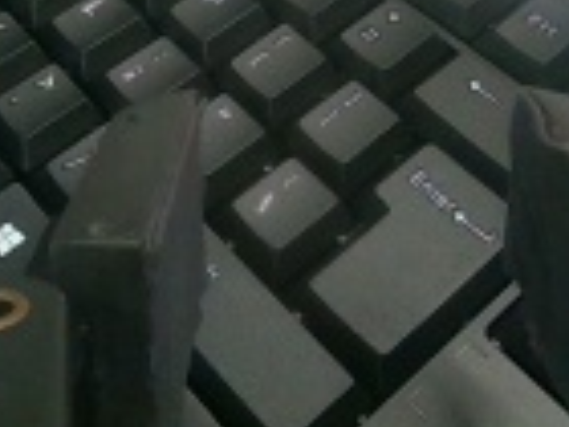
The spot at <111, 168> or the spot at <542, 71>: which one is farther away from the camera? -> the spot at <542, 71>
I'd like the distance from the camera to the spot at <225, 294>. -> 0.14 m
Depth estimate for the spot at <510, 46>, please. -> 0.16 m
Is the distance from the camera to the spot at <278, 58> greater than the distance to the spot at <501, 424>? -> yes
